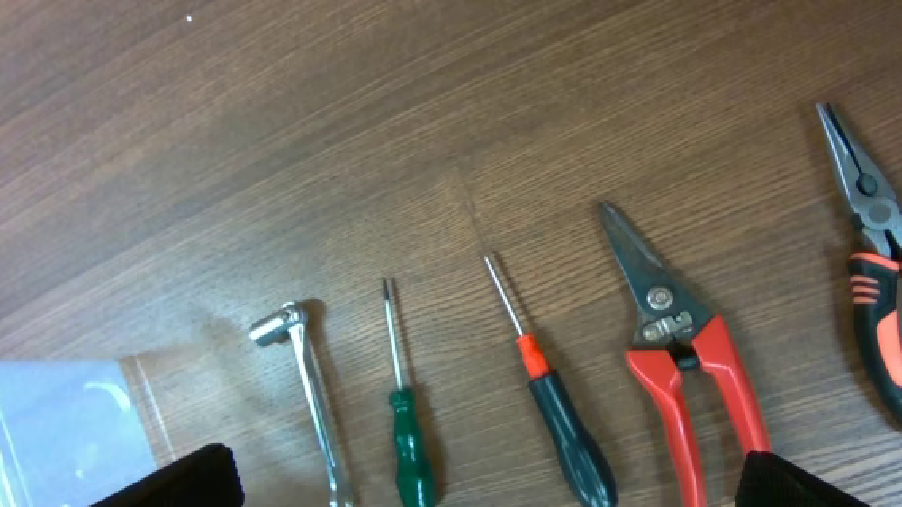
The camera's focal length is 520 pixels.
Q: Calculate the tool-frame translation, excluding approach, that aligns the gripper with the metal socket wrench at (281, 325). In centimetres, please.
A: 12.4 centimetres to the left, then 7.8 centimetres down
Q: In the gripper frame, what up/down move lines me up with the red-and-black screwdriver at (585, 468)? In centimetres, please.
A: 11.9 centimetres down
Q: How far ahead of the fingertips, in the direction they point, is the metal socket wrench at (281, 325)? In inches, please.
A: 7.7 inches
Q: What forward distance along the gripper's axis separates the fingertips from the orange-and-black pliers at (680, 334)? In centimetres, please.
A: 15.3 centimetres
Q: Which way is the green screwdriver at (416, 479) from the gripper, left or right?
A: Left
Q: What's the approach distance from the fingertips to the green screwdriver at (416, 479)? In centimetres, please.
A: 13.7 centimetres
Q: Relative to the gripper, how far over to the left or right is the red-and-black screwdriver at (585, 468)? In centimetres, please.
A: 4.8 centimetres to the right
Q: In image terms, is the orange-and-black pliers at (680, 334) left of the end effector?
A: No
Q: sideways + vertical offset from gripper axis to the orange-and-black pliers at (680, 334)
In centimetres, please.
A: 9.5 centimetres to the right, then 5.9 centimetres down
